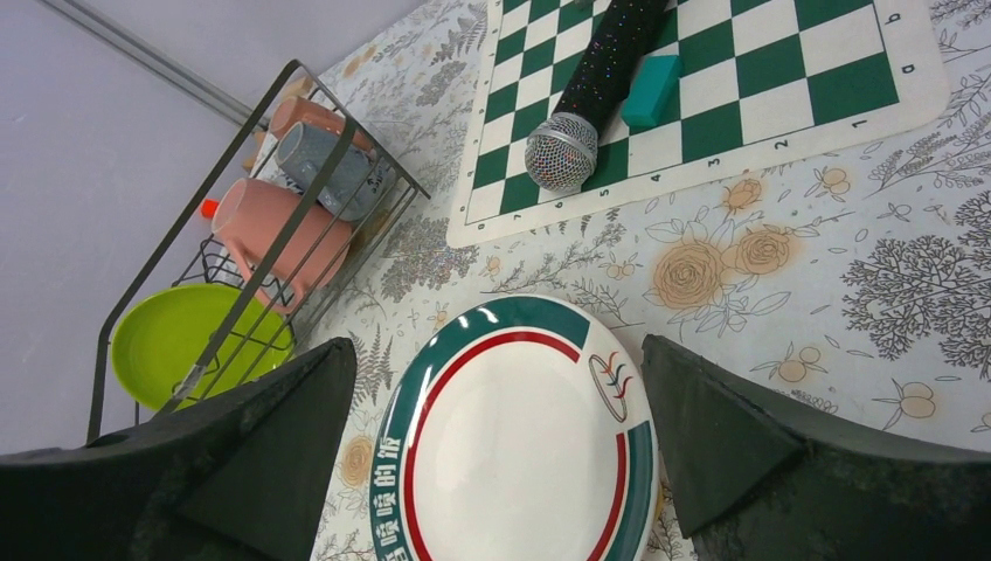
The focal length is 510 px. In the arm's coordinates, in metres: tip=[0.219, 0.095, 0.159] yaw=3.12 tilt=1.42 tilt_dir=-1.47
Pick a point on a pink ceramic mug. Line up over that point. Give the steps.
Pink ceramic mug: at (256, 207)
Spot straight below the gripper: (688, 438)
Gap right in the picture ≈ -0.296 m
Gap up in the picture ≈ 0.215 m
Picture right, in the arm's axes = (cos(yaw), sin(yaw)) = (cos(3.12), sin(3.12)) = (-1.000, 0.022)
Picture up, in the arm's axes = (-sin(yaw), cos(yaw)) = (-0.022, -1.000)
Move = gap right × picture right + gap up × picture up = -0.296 × (-1.000, 0.022) + 0.215 × (-0.022, -1.000) = (0.291, -0.222) m
Target = tip + move = (0.219, 0.095) + (0.291, -0.222) = (0.510, -0.127) m
Distance to move = √(0.291² + (-0.222)²) = 0.366 m
Already lined up (within 0.02 m)? 0.366 ≥ 0.02, so no
